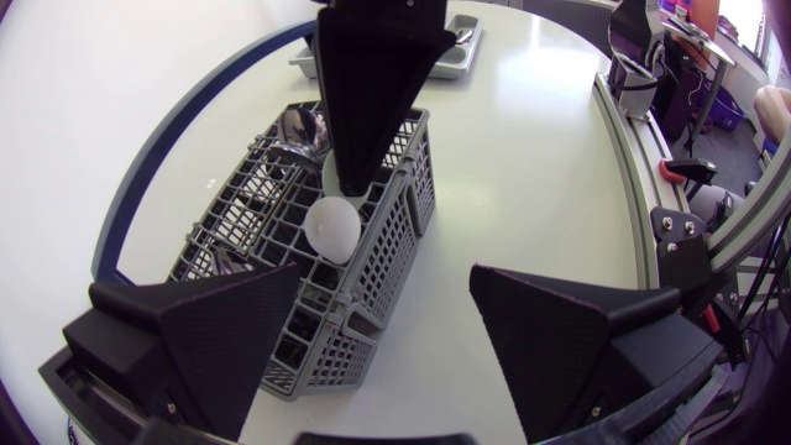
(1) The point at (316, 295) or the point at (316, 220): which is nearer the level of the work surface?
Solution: The point at (316, 295).
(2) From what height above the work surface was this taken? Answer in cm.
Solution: 25.2 cm.
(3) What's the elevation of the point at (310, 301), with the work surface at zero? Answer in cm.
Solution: 11.4 cm.
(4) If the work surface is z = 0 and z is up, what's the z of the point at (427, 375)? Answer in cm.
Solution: 0.0 cm.
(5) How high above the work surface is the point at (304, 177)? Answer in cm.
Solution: 12.1 cm.
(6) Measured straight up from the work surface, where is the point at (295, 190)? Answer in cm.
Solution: 11.8 cm.
